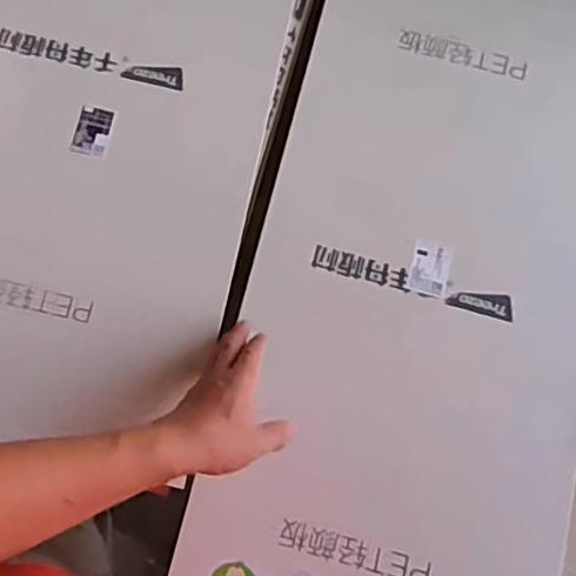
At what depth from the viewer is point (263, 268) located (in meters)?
0.715

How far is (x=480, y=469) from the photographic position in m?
0.714

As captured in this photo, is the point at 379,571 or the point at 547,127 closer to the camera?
the point at 379,571

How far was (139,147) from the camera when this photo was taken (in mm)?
711

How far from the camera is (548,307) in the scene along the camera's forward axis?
2.432ft

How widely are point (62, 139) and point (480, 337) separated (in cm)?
49.0

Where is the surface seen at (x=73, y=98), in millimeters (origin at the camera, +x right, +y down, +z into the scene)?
(-237, -210, 708)

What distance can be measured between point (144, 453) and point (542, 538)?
0.423 meters

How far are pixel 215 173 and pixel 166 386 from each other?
0.235 meters

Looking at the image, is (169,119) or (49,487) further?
(169,119)

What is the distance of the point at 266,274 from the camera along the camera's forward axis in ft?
2.343

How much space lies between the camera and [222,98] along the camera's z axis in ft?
2.431

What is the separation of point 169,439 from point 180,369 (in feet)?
0.556

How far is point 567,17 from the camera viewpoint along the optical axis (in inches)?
32.32

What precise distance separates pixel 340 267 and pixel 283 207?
0.290 ft

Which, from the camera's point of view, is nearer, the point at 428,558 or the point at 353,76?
the point at 428,558

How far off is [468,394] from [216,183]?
342 mm

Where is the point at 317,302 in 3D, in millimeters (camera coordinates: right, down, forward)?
(29, 15, 722)

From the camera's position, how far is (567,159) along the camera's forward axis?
781 mm

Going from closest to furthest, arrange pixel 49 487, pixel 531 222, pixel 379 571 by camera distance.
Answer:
pixel 49 487
pixel 379 571
pixel 531 222

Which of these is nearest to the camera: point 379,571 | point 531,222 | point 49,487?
point 49,487

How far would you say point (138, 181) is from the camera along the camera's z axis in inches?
27.74

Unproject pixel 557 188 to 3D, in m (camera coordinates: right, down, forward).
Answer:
(0.286, -0.108, 0.772)
